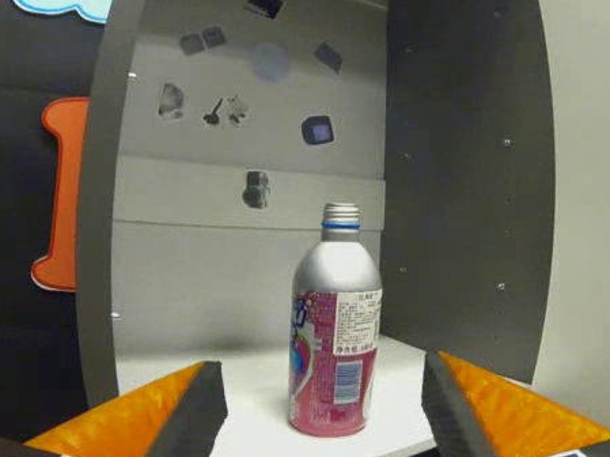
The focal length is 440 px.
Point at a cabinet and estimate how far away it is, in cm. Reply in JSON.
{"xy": [158, 123], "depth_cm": 46.5}
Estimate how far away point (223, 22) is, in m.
0.513
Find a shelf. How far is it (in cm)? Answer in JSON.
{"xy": [266, 449], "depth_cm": 24.9}
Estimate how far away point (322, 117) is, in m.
0.568
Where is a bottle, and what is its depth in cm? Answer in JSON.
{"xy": [336, 324], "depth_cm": 28.1}
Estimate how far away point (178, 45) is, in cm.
48.4
